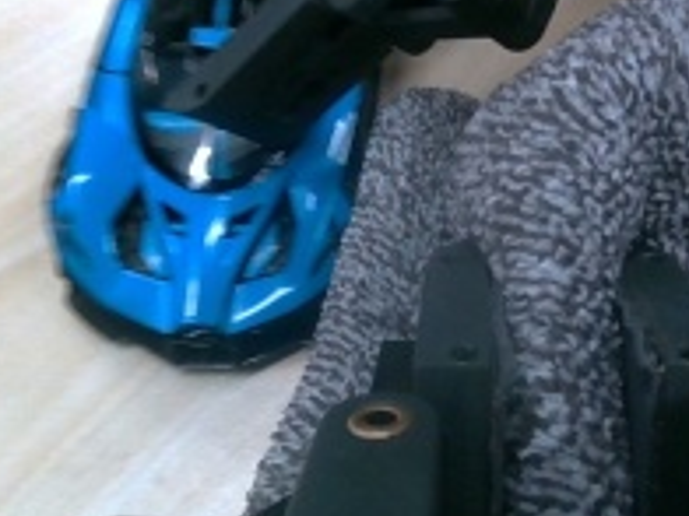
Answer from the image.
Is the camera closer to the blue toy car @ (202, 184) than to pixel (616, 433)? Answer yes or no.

no

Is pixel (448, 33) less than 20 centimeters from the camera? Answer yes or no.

yes

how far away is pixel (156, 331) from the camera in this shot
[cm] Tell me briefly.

Pixel (156, 331) lies at roughly 17.1 centimeters from the camera.

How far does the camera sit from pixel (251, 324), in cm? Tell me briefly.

The distance from the camera to pixel (251, 324) is 16.7 centimeters.

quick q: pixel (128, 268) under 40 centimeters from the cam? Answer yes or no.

yes

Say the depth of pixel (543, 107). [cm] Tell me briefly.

Pixel (543, 107) appears at a camera distance of 8.4 centimeters.

